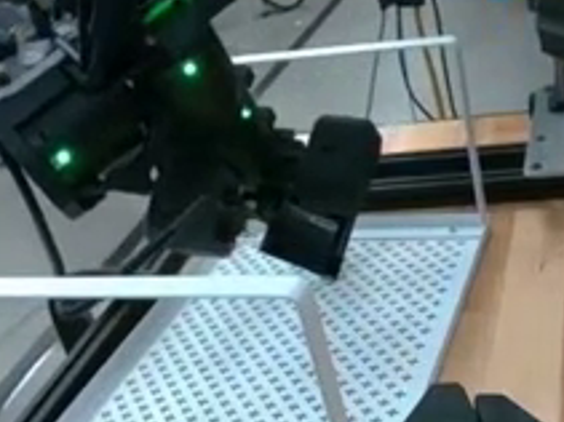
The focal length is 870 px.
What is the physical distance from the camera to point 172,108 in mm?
495

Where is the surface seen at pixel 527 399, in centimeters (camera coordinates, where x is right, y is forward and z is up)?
(14.1, 48.0, -10.8)

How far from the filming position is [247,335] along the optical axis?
0.612 metres

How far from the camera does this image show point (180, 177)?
52.2cm

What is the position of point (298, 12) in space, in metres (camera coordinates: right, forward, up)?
(0.089, 4.202, 0.936)

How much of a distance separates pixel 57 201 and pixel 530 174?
0.374 meters

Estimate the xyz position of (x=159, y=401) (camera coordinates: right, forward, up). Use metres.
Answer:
(-0.079, 0.572, -0.125)

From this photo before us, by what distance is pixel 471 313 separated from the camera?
0.568 metres

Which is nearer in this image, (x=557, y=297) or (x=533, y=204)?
(x=557, y=297)

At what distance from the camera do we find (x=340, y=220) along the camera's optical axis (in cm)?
55.5

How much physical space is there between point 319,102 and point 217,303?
267.5 centimetres

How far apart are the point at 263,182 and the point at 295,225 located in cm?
3.4

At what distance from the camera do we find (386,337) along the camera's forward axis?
22.19 inches

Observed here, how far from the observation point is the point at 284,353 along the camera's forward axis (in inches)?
22.86

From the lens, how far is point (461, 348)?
1.769ft

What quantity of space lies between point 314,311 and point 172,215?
7.61 inches

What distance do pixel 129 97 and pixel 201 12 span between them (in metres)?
0.061

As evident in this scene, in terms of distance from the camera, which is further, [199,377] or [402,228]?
[402,228]

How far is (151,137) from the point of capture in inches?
20.09

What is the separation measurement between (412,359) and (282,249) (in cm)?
10.9

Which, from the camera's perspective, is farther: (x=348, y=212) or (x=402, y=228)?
(x=402, y=228)
